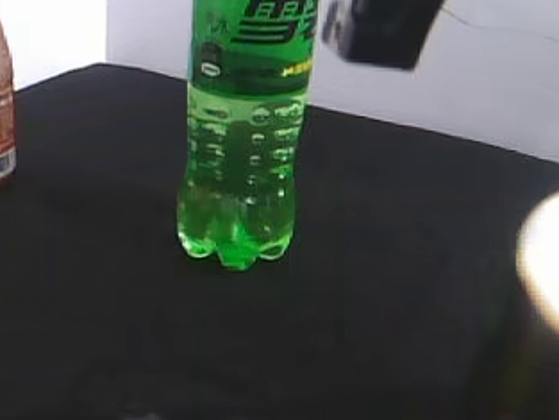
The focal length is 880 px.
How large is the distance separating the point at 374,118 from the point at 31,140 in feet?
0.899

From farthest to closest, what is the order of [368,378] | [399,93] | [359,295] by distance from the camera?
1. [399,93]
2. [359,295]
3. [368,378]

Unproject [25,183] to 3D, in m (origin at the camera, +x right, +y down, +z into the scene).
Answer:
(-0.152, -0.017, 0.517)

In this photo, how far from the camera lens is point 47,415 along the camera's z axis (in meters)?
0.329

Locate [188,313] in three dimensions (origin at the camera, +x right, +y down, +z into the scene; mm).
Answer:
(-42, 48, 406)

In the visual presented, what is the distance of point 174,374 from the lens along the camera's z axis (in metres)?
0.363

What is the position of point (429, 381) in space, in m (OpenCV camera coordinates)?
(0.063, 0.073, 0.381)

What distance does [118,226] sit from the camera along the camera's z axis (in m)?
0.480

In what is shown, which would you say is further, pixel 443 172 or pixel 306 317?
pixel 443 172

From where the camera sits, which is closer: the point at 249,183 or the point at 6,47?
the point at 249,183

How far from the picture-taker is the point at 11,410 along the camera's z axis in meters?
0.329

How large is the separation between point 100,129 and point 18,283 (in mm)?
217

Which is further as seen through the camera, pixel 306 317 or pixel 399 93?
pixel 399 93

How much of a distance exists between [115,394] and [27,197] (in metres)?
0.191

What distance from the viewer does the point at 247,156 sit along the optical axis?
1.385 feet

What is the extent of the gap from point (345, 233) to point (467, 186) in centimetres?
11.8

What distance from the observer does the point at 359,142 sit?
2.087ft

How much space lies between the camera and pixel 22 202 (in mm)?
492

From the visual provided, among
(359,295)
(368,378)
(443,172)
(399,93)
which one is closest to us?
(368,378)

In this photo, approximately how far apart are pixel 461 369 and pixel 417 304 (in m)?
0.053

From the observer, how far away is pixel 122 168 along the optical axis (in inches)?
21.69

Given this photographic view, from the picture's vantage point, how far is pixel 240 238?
443mm

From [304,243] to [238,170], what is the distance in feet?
0.253
